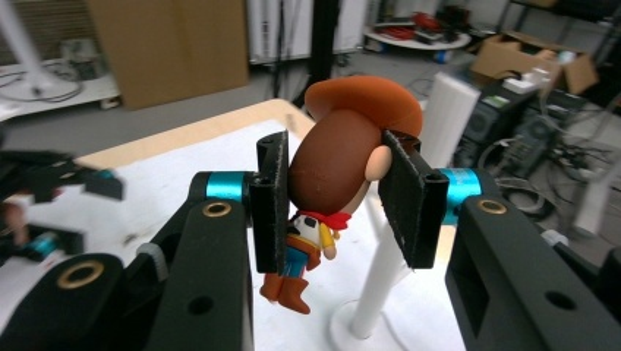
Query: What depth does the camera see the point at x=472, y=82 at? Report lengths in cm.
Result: ~234.5 centimeters
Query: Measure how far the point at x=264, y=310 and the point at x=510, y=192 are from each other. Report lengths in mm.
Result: ~1461 millimeters
